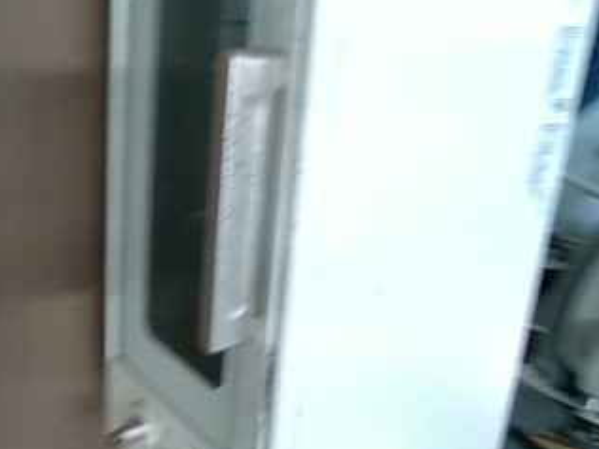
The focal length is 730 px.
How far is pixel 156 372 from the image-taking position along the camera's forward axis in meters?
0.443

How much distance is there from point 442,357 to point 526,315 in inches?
3.03

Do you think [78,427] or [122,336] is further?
[78,427]

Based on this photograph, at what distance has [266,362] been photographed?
340 millimetres

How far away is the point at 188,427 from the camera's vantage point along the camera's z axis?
0.411 metres

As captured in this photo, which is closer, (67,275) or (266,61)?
(266,61)

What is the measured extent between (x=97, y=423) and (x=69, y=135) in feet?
0.717

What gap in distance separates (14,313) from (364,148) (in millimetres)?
269

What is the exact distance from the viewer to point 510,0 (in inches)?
14.30

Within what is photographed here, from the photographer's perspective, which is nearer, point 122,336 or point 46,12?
point 46,12

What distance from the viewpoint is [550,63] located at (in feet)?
1.313

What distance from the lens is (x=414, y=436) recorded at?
1.389 feet

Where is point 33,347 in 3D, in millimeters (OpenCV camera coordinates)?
(-179, 83, 477)

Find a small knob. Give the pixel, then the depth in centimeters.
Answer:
[126,431], 44.5 centimeters

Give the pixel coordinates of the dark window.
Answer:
(182, 150)

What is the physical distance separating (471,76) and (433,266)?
0.097 meters

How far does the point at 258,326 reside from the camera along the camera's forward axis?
0.338 metres

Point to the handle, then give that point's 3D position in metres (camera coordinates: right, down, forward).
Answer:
[237,203], at (-0.027, -0.009, 0.311)

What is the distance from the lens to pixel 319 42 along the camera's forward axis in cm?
29.5

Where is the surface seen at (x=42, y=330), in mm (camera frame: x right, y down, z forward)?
(-173, 71, 478)
